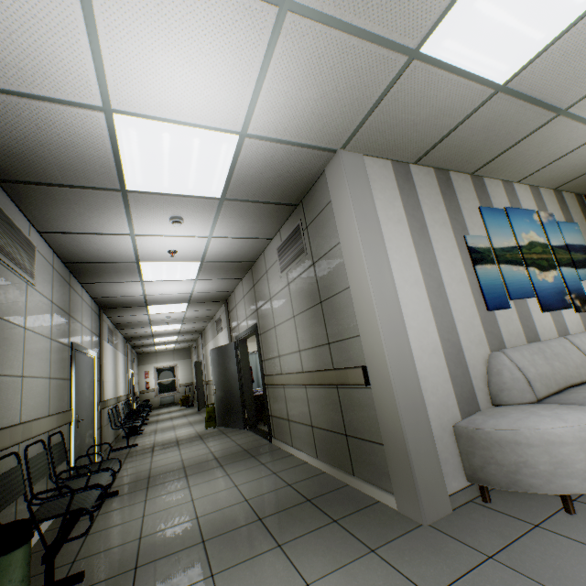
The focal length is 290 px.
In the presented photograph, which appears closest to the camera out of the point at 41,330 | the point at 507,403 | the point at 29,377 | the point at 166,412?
the point at 507,403

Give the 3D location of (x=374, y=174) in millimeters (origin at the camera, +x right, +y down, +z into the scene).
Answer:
(851, -1246, 3078)

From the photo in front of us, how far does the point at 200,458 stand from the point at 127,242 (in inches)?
148

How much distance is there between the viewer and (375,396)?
2607 millimetres

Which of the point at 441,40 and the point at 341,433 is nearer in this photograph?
the point at 441,40

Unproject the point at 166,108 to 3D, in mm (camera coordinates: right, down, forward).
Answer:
(-944, -1374, 2182)

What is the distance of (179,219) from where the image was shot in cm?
361

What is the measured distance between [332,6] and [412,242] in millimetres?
2006

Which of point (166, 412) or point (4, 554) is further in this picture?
point (166, 412)

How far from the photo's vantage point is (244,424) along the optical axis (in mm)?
6762

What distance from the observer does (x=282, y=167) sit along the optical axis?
9.98 ft

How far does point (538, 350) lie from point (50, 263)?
593 cm

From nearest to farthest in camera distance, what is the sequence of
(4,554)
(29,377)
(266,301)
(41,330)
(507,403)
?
(4,554) → (507,403) → (29,377) → (41,330) → (266,301)

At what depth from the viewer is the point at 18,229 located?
9.70ft

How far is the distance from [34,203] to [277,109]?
2.64 metres

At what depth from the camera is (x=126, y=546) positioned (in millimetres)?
2590

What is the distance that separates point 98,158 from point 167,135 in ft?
2.20

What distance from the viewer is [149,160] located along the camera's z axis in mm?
2660

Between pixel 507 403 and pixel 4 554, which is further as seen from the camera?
pixel 507 403

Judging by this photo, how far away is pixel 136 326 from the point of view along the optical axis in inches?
379

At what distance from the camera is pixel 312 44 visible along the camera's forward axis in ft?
6.26

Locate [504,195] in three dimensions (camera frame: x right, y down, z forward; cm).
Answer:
(289, -133, 401)

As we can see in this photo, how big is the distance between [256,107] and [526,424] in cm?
317
